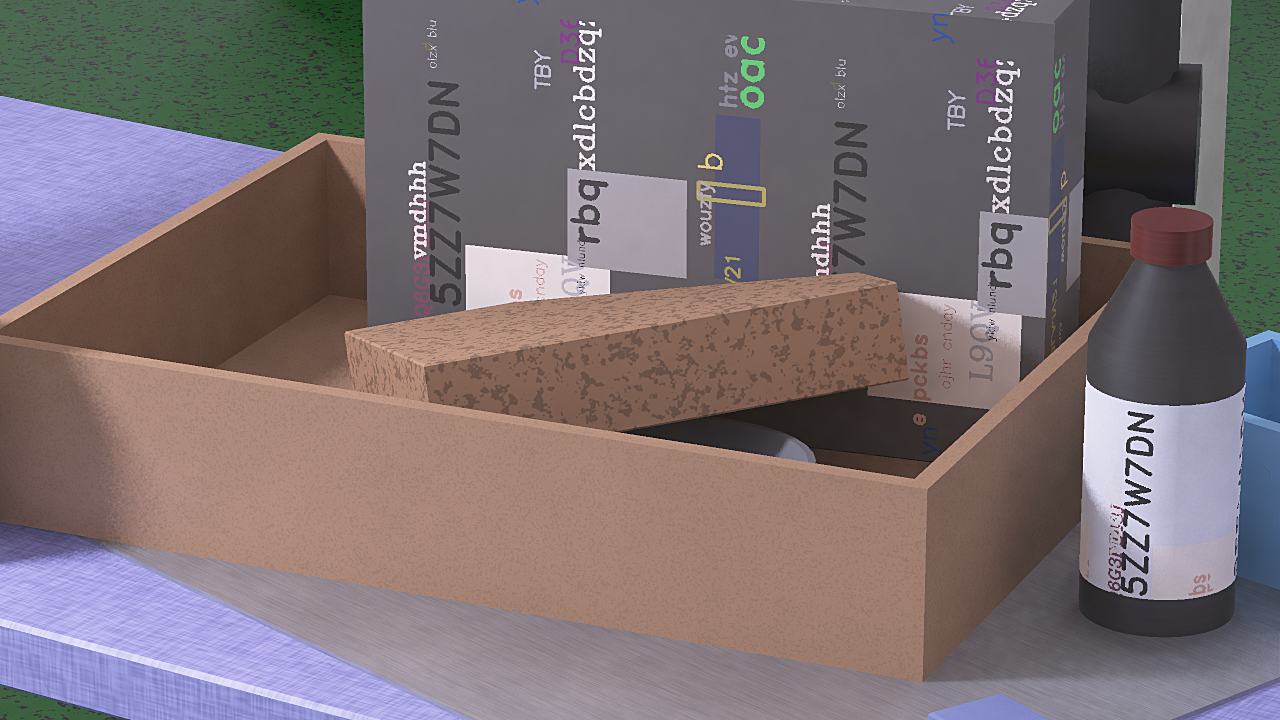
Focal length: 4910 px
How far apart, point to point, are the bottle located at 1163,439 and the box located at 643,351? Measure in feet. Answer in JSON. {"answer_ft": 0.7}
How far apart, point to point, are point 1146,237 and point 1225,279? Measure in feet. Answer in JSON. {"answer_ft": 8.1}
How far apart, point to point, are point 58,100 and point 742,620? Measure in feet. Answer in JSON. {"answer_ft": 9.9}
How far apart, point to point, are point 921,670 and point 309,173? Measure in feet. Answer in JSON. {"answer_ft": 1.6}
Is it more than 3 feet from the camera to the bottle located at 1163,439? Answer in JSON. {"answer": true}
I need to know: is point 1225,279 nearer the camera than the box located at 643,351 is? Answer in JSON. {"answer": false}
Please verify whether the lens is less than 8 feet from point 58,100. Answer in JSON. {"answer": false}
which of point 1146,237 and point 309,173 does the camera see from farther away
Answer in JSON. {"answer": "point 309,173"}
